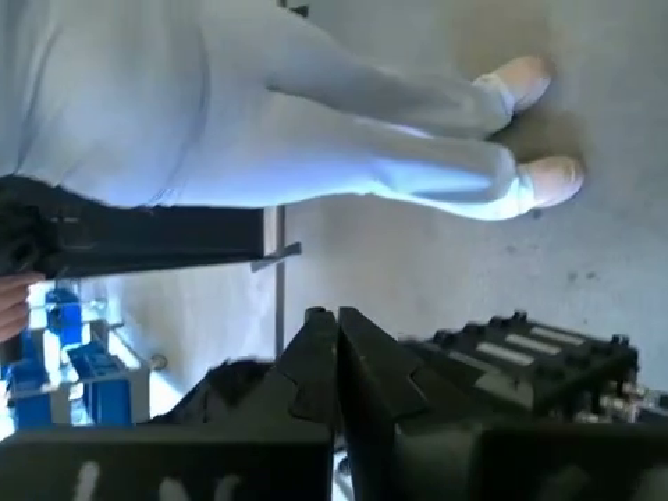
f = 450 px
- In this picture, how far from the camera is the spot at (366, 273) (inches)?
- 67.5 in
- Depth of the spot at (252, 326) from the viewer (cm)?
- 216.0 cm
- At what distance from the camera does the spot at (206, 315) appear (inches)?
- 100.2 in
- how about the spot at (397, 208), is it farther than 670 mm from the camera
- Yes
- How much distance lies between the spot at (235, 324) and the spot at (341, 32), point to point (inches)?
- 57.1 in
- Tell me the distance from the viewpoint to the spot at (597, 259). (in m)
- 1.137 m
